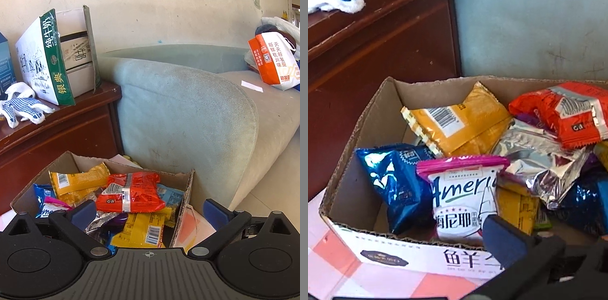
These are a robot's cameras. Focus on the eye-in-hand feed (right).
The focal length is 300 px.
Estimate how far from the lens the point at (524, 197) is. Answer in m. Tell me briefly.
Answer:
The point at (524, 197) sits 0.236 m from the camera.
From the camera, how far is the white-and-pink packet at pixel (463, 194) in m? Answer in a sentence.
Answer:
The z-distance from the camera to the white-and-pink packet at pixel (463, 194) is 0.197 m.
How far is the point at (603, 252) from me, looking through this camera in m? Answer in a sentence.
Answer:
From where the picture was taken, the point at (603, 252) is about 0.084 m away.
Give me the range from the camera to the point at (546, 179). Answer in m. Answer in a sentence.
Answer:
Seen from the camera, the point at (546, 179) lies at a depth of 0.211 m.
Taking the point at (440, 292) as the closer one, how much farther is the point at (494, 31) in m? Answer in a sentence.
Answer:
The additional distance from the camera to the point at (494, 31), beyond the point at (440, 292), is 0.139 m.
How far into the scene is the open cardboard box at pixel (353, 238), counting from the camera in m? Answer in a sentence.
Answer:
Relative to the camera, the open cardboard box at pixel (353, 238) sits at a depth of 0.203 m.
